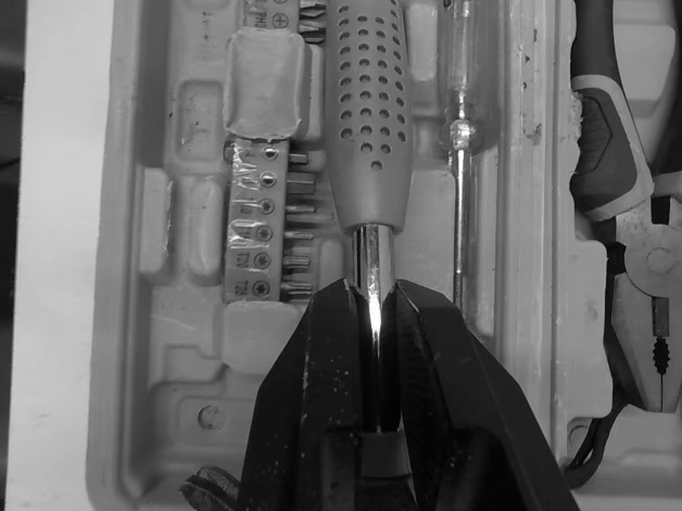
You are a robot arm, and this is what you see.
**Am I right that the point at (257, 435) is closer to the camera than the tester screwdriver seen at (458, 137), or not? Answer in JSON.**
{"result": true}

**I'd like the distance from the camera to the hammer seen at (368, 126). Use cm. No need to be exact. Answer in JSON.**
{"result_cm": 10}

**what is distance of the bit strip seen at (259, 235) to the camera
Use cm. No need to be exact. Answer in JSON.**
{"result_cm": 12}

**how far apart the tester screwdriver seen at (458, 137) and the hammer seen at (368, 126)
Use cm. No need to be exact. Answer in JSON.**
{"result_cm": 4}

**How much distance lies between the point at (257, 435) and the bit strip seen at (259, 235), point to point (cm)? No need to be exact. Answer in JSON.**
{"result_cm": 7}

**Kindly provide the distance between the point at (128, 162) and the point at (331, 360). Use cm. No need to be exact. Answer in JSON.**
{"result_cm": 9}

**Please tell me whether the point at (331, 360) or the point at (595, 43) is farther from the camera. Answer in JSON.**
{"result": "point at (595, 43)"}

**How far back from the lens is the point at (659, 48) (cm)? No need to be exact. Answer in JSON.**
{"result_cm": 13}

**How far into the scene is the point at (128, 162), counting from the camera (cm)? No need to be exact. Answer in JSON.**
{"result_cm": 12}

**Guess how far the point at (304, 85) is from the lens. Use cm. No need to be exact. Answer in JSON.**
{"result_cm": 12}

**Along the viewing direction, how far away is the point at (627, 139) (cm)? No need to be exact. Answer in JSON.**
{"result_cm": 12}

